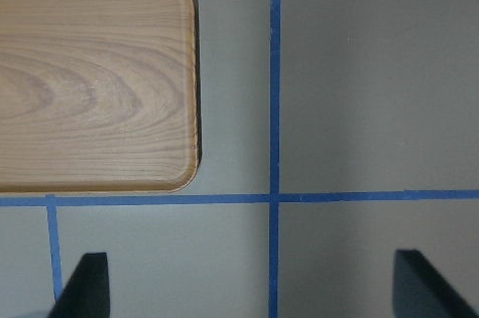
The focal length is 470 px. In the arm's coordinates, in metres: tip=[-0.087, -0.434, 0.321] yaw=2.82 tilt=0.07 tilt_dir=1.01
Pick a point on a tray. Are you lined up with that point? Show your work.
Tray: at (37, 84)
Where the gripper would land: (229, 94)
Error right in the image: about -0.197 m
Error up in the image: about 0.013 m
Image right, in the arm's axes = (cos(yaw), sin(yaw)) = (cos(2.82), sin(2.82)) = (-0.949, 0.316)
Image up, in the arm's axes = (-sin(yaw), cos(yaw)) = (-0.316, -0.949)
Move = error right * image right + error up * image up = -0.197 * (-0.949, 0.316) + 0.013 * (-0.316, -0.949) = (0.183, -0.075) m
New position = tip + move = (-0.087, -0.434) + (0.183, -0.075) = (0.096, -0.509) m
Distance to move = sqrt(0.183^2 + (-0.075)^2) = 0.198 m
Lined up (within 0.02 m)? 0.198 >= 0.02, so no
